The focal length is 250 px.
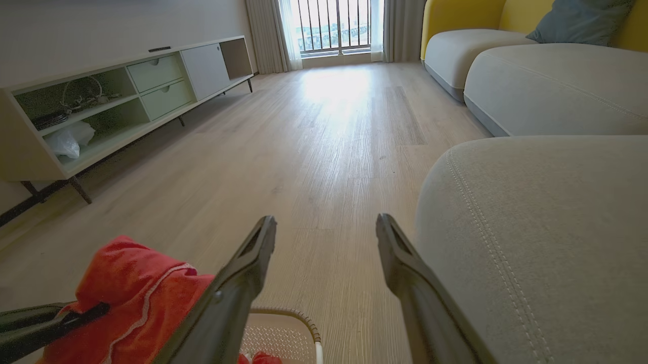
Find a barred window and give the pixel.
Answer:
(336, 25)

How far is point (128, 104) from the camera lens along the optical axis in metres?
1.29

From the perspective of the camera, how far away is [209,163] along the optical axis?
1.25 m

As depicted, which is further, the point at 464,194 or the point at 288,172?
the point at 288,172

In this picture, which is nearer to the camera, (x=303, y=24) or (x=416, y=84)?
(x=416, y=84)

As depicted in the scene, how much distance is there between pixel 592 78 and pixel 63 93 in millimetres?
1971

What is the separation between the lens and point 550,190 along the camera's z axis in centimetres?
28.2

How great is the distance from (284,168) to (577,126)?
965 mm

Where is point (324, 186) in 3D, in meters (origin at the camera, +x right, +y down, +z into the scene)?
(0.004, 0.021, 0.961)

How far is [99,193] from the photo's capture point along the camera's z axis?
44.50 inches

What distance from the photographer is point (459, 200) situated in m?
0.35

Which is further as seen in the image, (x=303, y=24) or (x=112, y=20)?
(x=303, y=24)

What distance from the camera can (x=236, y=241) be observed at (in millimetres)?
773

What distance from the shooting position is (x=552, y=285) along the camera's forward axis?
201 millimetres

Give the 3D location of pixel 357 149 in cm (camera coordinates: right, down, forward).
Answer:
(16.1, -15.1, 118.6)

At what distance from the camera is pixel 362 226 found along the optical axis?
2.502 ft

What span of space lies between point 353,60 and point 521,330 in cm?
338.9

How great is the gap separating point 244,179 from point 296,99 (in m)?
1.17

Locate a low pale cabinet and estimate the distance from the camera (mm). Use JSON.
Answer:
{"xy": [102, 100], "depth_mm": 1161}
